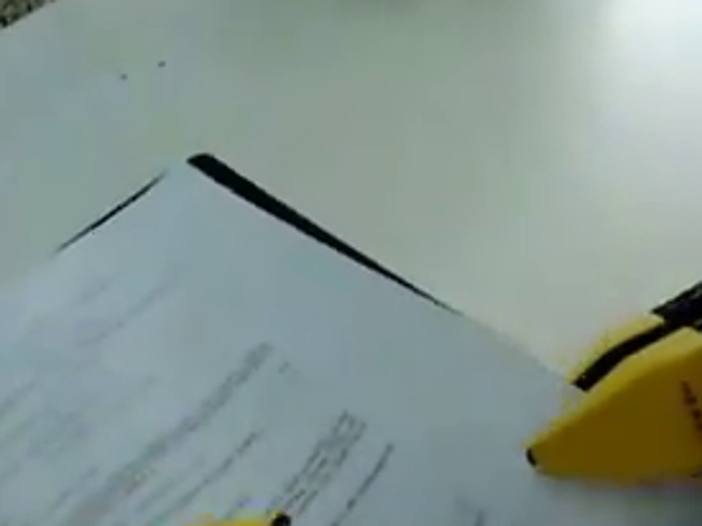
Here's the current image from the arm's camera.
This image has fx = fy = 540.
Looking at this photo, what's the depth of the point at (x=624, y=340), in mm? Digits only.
126
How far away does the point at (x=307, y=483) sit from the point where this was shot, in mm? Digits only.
152
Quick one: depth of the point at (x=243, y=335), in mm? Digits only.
197
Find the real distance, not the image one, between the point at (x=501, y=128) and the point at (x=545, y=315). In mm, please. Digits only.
134
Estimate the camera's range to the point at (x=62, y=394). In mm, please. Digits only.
187
